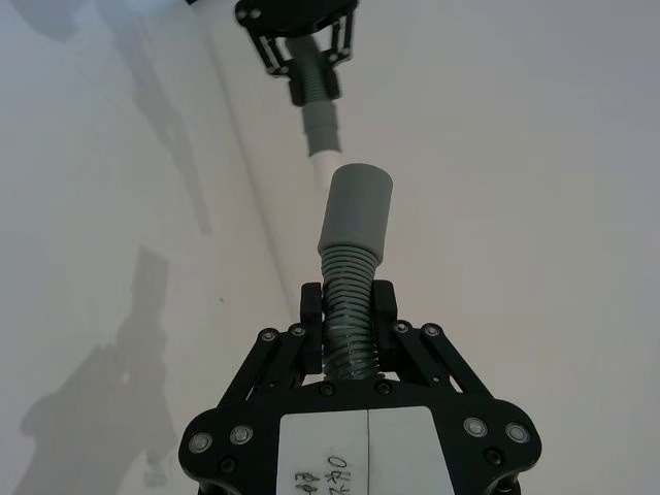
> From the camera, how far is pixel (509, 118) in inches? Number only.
20.6
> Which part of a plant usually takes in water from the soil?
The roots
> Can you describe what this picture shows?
A black gripper holds a grey ribbed hose against a pale background, while another similar gripper holding a hose with a white tip is at the top.
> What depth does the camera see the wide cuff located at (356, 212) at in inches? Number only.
6.8
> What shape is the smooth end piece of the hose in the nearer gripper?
Roughly cylindrical
